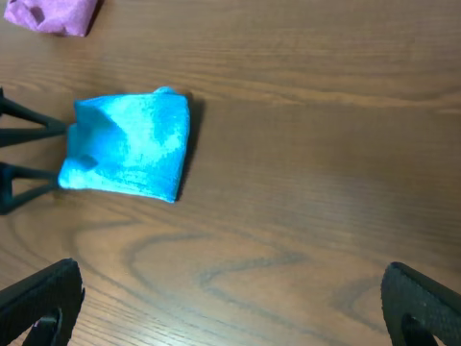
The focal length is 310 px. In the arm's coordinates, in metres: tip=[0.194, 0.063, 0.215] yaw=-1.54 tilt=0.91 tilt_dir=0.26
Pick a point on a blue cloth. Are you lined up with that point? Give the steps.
Blue cloth: pixel (129, 131)
Spot straight below the gripper: (296, 310)
Error right in the image ≈ -0.185 m
Error up in the image ≈ 0.206 m
Image right, in the arm's axes = (cos(yaw), sin(yaw)) = (cos(-1.54), sin(-1.54)) = (0.031, -1.000)
Image up, in the arm's axes = (-sin(yaw), cos(yaw)) = (1.000, 0.031)
Move = error right × image right + error up × image up = -0.185 × (0.031, -1.000) + 0.206 × (1.000, 0.031) = (0.200, 0.191) m
Goal = tip + move = (0.194, 0.063) + (0.200, 0.191) = (0.394, 0.254) m
Length of the move = √(0.200² + 0.191²) = 0.277 m
Lined up (within 0.02 m)? 0.277 ≥ 0.02, so no
